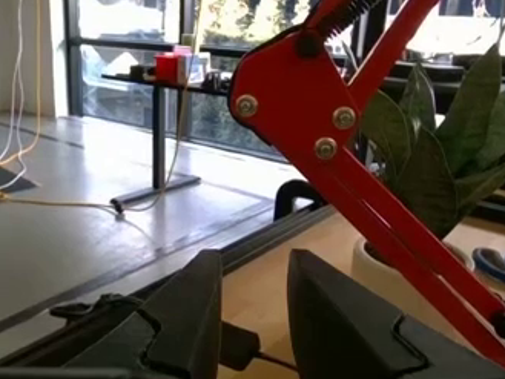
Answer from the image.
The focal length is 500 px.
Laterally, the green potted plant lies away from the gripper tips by 154 millimetres to the right.
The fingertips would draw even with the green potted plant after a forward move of 240 millimetres.
